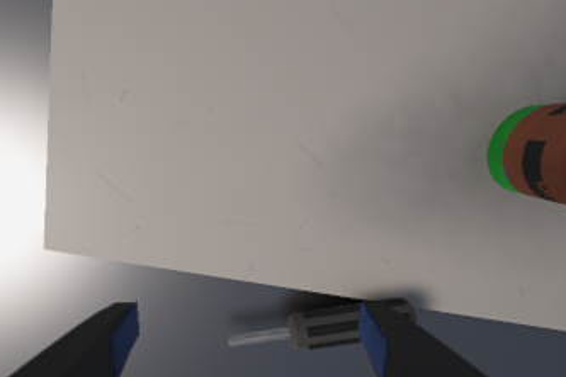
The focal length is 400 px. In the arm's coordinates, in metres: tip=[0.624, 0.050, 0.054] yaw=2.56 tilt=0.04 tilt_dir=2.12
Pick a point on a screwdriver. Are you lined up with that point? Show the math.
Screwdriver: pixel (322, 326)
Spot straight below the gripper: (242, 227)
Error right in the image ≈ 0.049 m
Error up in the image ≈ -0.059 m
Image right, in the arm's axes = (cos(yaw), sin(yaw)) = (cos(2.56), sin(2.56)) = (-0.836, 0.549)
Image up, in the arm's axes = (-sin(yaw), cos(yaw)) = (-0.549, -0.836)
Move = error right × image right + error up × image up = 0.049 × (-0.836, 0.549) + (-0.059) × (-0.549, -0.836) = (-0.009, 0.076) m
New position = tip + move = (0.624, 0.050) + (-0.009, 0.076) = (0.615, 0.126) m
Length of the move = √((-0.009)² + 0.076²) = 0.077 m
Lined up (within 0.02 m)? 0.077 ≥ 0.02, so no
